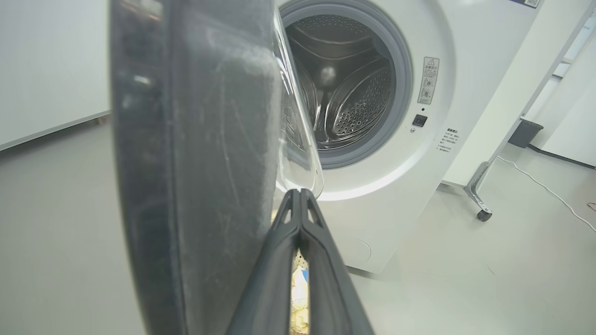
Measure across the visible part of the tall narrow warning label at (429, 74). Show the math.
Physical size: about 8.2 cm
Endpoints: (425, 104), (432, 57)
Size in pixels = sqrt((432 - 425)^2 + (104 - 57)^2) = 48 px
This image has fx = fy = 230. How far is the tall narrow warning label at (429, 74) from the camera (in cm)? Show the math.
Distance from the camera = focal length * physical size / size in pixels = 230 * 8.2 / 48 = 39.3 cm
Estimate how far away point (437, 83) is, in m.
0.411
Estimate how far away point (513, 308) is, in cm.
67.3
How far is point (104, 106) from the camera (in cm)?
106.9
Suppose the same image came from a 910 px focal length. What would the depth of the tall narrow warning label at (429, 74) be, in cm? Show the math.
Distance from the camera = focal length * physical size / size in pixels = 910 * 8.2 / 48 = 155.5 cm
